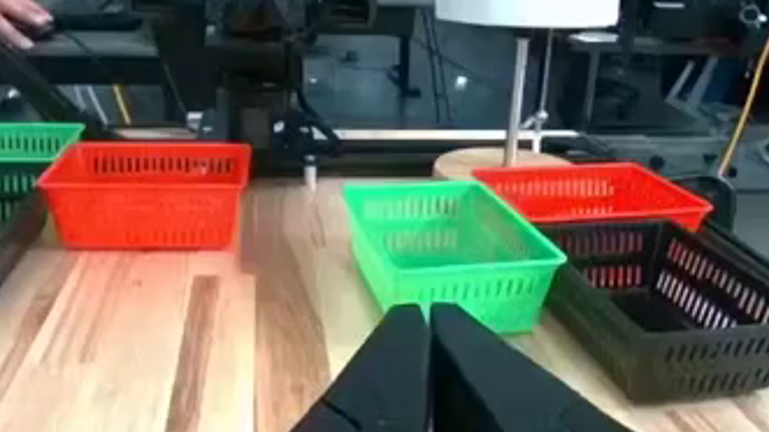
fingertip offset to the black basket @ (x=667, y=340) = Right 15 cm, down 15 cm, forward 25 cm.
